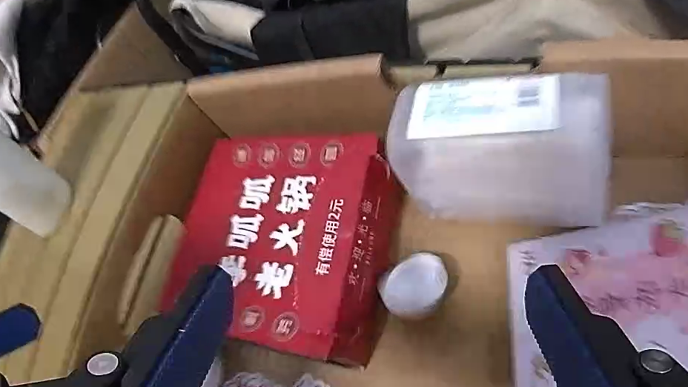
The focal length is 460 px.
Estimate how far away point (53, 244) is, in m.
0.333
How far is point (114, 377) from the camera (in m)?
0.065
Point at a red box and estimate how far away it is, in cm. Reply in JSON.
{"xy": [290, 235], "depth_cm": 20.0}
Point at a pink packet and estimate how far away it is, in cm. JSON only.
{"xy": [655, 283], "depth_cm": 14.4}
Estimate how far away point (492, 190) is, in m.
0.172
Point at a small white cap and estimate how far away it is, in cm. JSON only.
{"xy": [416, 285], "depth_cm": 18.6}
